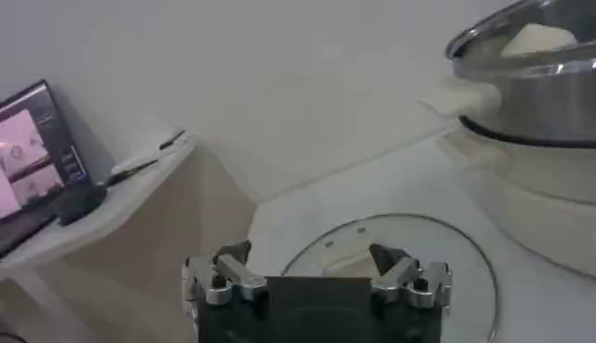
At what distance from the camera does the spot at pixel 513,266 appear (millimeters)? 328
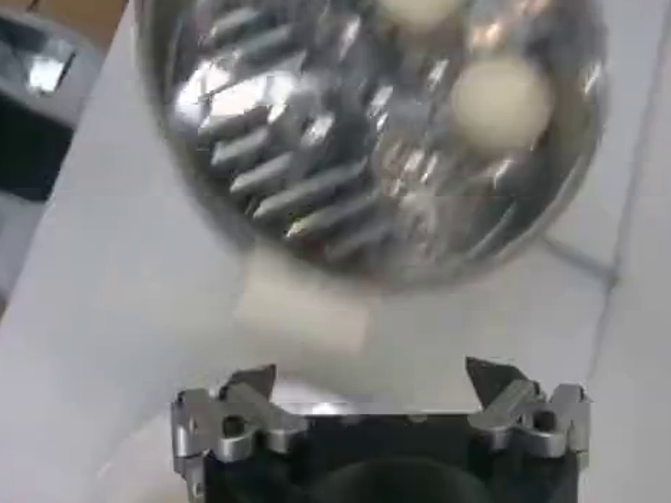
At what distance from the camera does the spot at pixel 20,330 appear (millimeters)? 433
